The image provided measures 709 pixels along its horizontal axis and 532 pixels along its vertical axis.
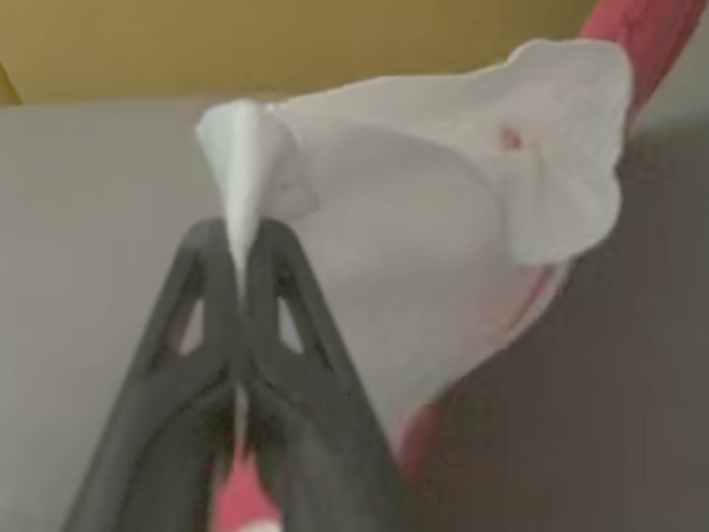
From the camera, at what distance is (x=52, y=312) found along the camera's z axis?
60.9 centimetres

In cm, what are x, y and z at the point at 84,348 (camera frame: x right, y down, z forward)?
(-18.5, 5.7, 56.0)

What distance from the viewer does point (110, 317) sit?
581 mm

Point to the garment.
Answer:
(457, 163)

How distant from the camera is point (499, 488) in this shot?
32.1 centimetres

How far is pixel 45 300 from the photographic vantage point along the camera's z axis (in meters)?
0.630

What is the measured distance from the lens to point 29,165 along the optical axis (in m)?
0.922

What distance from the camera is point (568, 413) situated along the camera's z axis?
339 mm

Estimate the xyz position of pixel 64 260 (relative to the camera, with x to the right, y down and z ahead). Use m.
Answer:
(-0.241, -0.003, 0.672)

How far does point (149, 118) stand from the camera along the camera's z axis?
37.70 inches

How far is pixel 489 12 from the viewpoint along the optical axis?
77.0 centimetres
